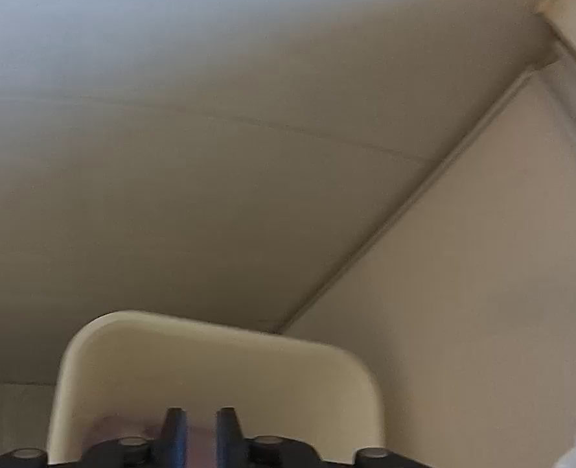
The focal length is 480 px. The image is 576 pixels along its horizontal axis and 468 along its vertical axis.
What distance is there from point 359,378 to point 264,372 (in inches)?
3.06

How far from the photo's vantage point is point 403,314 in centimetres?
35.8

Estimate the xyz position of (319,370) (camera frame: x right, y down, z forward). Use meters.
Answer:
(0.026, 0.102, 0.353)

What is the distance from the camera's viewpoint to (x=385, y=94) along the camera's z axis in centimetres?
28.9

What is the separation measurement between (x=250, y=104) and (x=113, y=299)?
0.871ft

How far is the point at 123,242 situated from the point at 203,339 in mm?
111

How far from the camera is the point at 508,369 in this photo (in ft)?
0.845

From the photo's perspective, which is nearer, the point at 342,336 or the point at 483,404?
the point at 483,404

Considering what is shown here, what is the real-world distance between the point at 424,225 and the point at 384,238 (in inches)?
1.99

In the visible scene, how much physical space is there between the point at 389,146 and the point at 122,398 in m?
0.304

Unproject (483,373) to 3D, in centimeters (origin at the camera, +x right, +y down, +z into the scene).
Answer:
(12.6, 8.2, 27.7)

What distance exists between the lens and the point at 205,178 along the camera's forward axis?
1.077ft

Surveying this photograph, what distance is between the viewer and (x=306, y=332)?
0.490 m

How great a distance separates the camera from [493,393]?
26.4 cm

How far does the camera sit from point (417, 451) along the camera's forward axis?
0.316 meters

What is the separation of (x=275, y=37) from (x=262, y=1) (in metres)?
0.025

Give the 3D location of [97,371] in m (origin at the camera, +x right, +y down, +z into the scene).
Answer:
(-0.136, 0.097, 0.314)

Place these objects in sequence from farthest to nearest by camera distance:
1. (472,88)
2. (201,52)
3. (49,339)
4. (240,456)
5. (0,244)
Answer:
(49,339), (0,244), (472,88), (201,52), (240,456)

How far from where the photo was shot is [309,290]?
488mm

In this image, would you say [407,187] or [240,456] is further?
[407,187]

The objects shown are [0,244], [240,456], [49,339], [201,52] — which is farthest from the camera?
[49,339]

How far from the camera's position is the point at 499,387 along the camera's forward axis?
26.1 cm

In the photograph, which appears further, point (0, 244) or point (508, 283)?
point (0, 244)
